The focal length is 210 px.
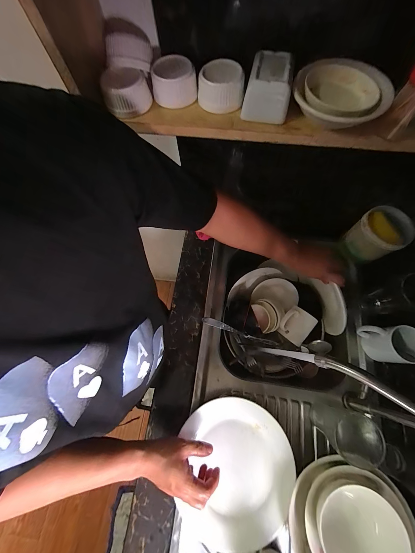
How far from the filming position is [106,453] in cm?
34.7

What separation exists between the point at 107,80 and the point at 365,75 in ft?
1.15

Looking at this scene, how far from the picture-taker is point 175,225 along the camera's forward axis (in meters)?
0.36

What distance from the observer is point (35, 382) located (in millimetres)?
216

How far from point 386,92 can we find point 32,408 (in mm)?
562

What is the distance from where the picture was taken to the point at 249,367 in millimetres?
587

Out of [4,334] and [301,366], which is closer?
[4,334]

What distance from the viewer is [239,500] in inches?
15.93

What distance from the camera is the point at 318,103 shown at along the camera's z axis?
0.839 ft

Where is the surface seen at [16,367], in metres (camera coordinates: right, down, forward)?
(-0.180, 0.086, 0.196)

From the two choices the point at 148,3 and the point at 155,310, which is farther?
the point at 155,310

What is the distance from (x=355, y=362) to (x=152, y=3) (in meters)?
0.76

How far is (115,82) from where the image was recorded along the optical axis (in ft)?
0.95

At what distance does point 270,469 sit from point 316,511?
0.287 feet

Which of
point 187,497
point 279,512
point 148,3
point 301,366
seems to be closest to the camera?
point 148,3

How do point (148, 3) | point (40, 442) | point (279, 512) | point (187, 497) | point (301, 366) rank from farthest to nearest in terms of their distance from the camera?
point (301, 366)
point (279, 512)
point (187, 497)
point (148, 3)
point (40, 442)

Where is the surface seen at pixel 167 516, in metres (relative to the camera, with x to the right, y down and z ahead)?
(-0.082, 0.489, 0.422)

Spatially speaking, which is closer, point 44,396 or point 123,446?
point 44,396

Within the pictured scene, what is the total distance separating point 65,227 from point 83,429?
0.919 ft

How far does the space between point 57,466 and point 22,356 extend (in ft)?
0.83

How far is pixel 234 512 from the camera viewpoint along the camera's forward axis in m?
0.40

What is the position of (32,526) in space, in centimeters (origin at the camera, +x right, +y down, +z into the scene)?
(-82.2, 117.7, 97.8)

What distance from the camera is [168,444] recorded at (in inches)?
14.57
